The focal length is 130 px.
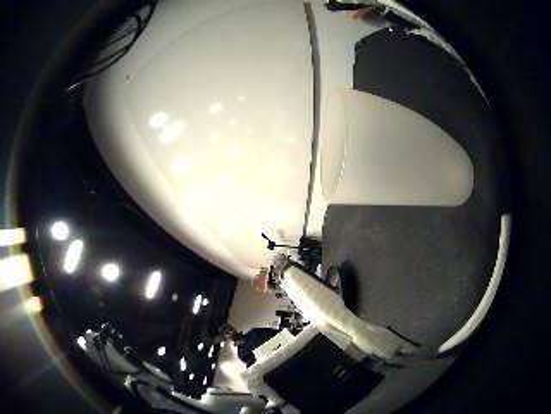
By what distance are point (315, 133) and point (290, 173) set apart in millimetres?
266

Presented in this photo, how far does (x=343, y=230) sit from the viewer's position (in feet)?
1.650

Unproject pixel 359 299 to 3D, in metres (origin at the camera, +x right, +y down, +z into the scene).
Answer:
(0.232, 0.257, 0.262)

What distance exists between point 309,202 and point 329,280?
0.536 metres

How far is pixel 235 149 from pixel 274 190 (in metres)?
0.363

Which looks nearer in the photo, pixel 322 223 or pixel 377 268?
pixel 377 268

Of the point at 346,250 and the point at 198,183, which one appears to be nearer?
the point at 346,250

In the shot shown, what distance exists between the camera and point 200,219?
4.940 ft

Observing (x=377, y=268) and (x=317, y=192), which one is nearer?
(x=377, y=268)

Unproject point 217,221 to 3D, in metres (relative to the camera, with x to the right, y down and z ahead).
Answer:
(-0.635, 0.193, 1.418)

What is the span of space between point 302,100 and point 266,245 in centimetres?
154.3

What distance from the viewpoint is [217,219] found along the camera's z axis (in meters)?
1.389

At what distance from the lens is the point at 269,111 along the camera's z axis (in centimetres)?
49.2

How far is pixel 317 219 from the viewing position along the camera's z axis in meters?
1.021

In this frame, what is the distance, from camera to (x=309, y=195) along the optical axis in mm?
854

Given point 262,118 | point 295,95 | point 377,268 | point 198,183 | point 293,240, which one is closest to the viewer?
point 377,268

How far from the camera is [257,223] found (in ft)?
4.100

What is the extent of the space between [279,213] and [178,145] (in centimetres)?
90.6

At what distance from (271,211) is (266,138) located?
1.937 feet

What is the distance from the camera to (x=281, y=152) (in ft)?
2.121

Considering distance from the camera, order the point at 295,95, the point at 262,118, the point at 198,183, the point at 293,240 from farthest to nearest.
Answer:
the point at 293,240 → the point at 198,183 → the point at 262,118 → the point at 295,95

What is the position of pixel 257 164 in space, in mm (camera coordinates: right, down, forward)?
(-93, -232, 736)

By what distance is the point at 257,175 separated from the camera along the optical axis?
798mm
